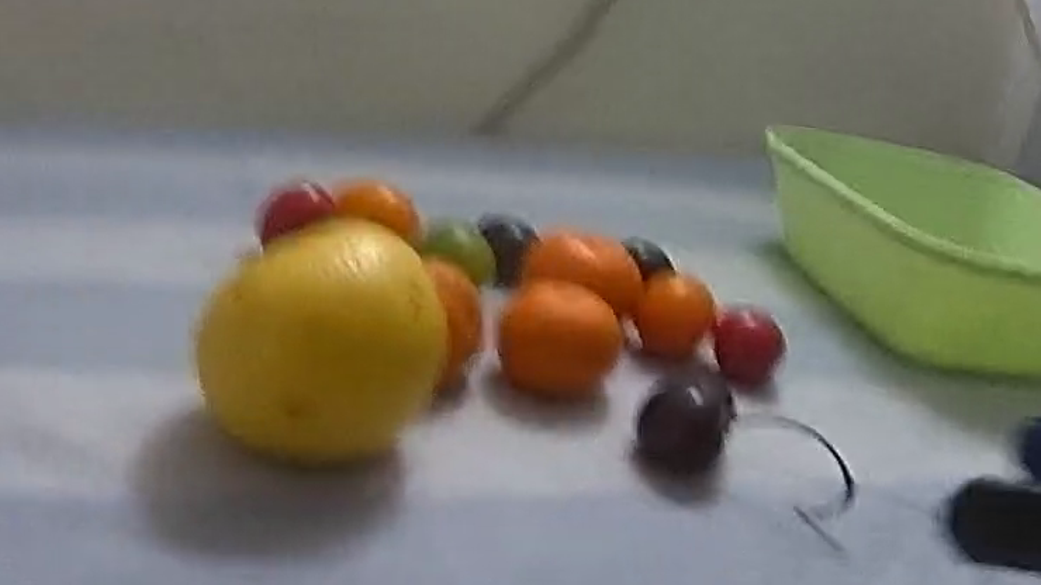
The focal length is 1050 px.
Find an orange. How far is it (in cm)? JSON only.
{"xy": [560, 333], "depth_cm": 30.4}
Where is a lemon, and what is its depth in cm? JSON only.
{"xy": [325, 339], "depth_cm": 24.1}
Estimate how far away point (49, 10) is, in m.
0.527
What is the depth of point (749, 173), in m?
0.647
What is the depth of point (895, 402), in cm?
36.3
